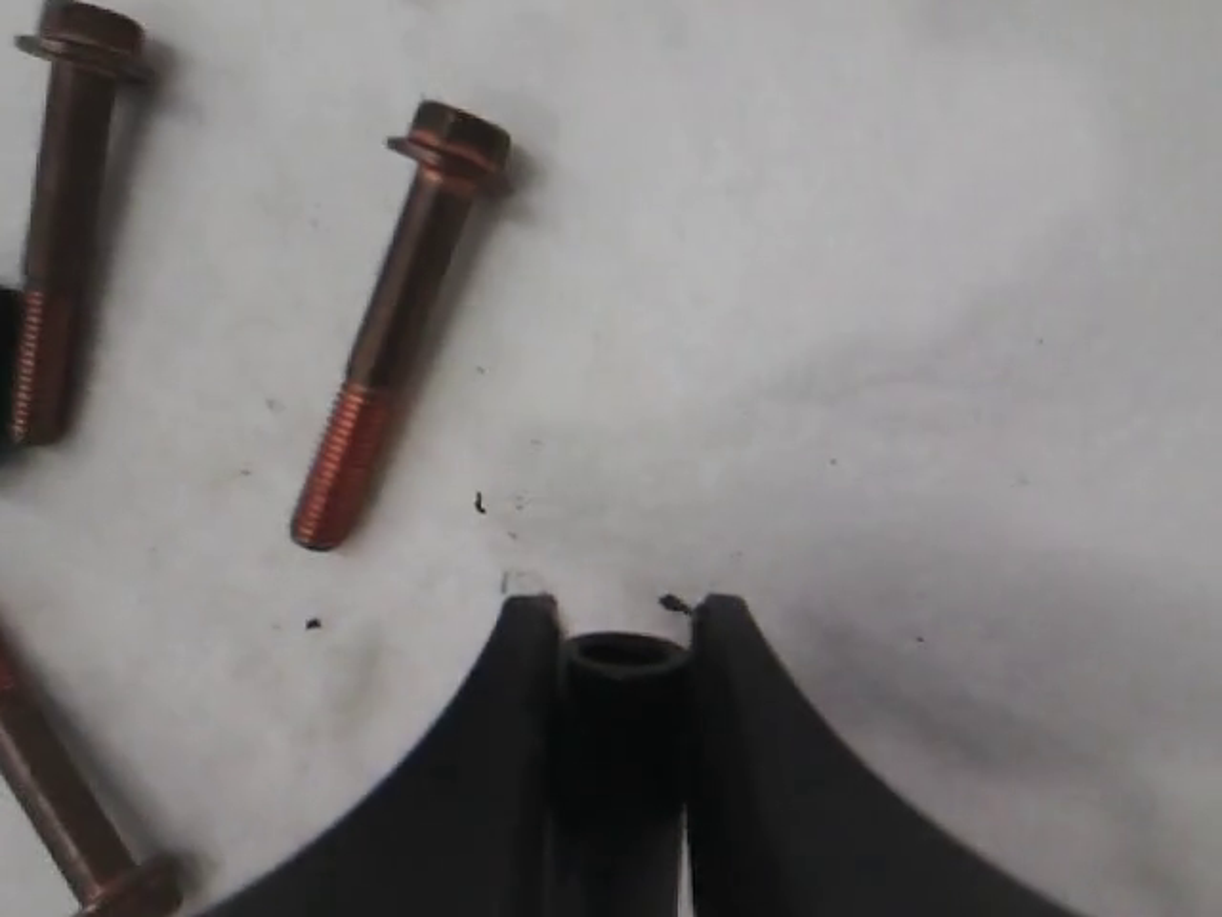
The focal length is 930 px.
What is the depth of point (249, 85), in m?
0.17
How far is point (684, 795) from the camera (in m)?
0.10
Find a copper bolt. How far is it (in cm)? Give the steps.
Pixel: (403, 316)
Endpoints: (290, 533), (465, 113)
Size in the image = sqrt((465 - 290)^2 + (533 - 113)^2) = 455 px
True size ≈ 7.5 cm
Distance from the camera = focal length * true size / size in the image = 930 * 7.5 / 455 = 15.3 cm
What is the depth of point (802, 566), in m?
0.15
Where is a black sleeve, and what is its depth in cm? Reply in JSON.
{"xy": [621, 726], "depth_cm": 10.1}
